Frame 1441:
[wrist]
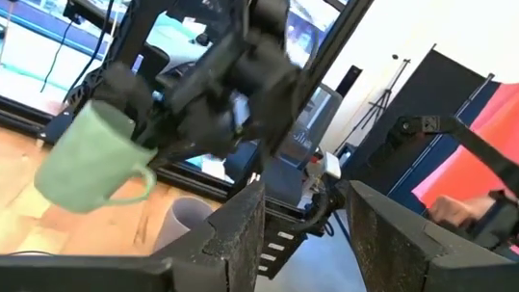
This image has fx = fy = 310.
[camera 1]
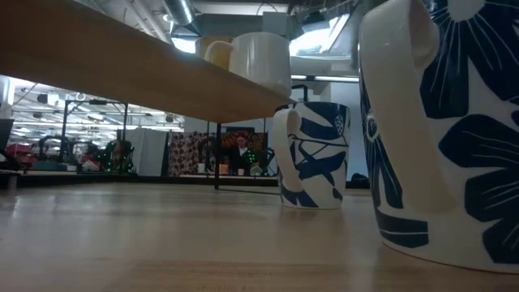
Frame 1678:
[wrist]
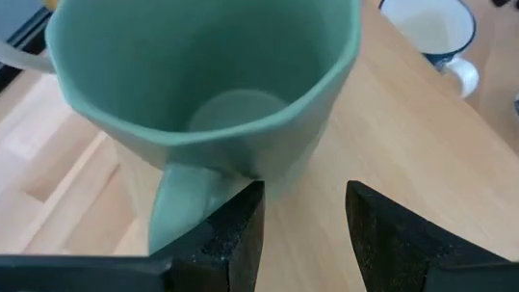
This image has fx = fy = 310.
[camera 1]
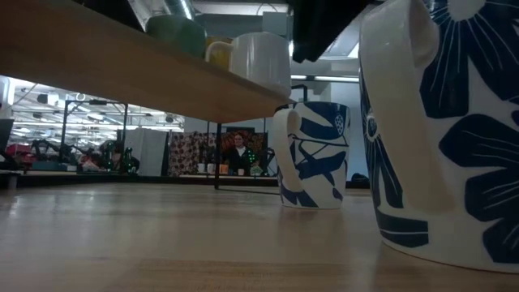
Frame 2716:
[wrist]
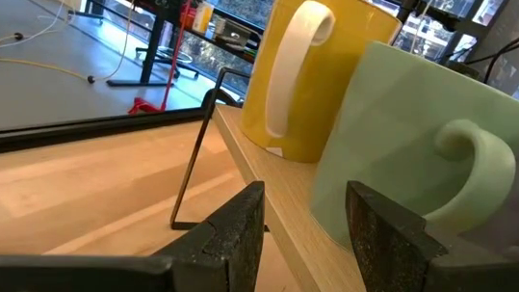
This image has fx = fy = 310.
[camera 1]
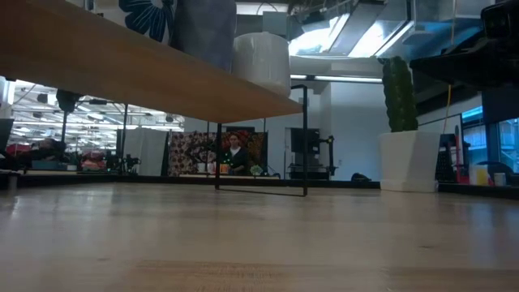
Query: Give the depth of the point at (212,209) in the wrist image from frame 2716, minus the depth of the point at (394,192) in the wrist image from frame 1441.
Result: -2.49 m
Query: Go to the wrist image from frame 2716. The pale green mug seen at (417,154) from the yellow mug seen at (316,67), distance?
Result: 0.09 m
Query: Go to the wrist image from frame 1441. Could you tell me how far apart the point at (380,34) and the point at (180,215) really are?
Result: 3.05 m
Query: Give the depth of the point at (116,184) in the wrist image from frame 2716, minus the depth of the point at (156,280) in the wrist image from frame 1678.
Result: 0.33 m
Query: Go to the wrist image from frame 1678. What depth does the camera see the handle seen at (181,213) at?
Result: 0.08 m
